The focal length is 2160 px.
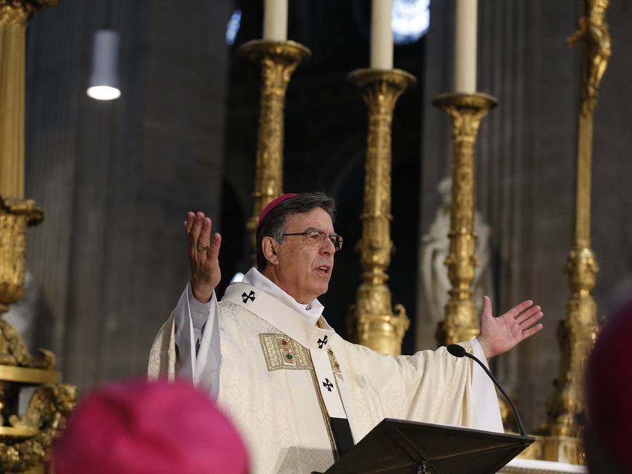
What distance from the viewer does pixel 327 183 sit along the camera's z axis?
38.8 meters

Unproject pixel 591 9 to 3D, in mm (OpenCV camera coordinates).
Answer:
(1413, -1168, 11085)

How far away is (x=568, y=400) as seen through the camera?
10539 millimetres

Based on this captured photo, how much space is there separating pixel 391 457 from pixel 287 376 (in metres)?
1.59

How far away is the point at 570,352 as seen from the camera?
429 inches

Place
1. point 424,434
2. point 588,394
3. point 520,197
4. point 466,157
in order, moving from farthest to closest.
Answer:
point 520,197, point 466,157, point 424,434, point 588,394

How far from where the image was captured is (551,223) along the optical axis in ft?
63.1

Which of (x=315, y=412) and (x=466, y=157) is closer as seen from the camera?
(x=315, y=412)

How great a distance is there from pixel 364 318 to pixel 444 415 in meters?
1.89

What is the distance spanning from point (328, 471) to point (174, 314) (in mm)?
1006

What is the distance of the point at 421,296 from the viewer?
18807 millimetres

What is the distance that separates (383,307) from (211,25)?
552 inches

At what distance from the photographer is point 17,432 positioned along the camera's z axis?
7.10 metres

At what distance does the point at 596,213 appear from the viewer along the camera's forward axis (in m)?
19.5

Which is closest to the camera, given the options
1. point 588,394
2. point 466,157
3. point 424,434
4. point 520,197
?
point 588,394

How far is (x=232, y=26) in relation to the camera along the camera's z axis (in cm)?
3920

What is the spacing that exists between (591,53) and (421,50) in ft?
83.7

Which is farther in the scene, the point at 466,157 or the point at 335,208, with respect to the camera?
the point at 466,157

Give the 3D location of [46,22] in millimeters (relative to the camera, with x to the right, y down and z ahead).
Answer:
(-2790, -2222, 22393)

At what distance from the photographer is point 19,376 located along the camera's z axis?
285 inches

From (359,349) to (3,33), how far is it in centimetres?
176

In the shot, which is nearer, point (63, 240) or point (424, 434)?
point (424, 434)

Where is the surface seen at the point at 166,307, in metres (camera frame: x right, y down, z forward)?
(-1.50, 0.71, 21.68)
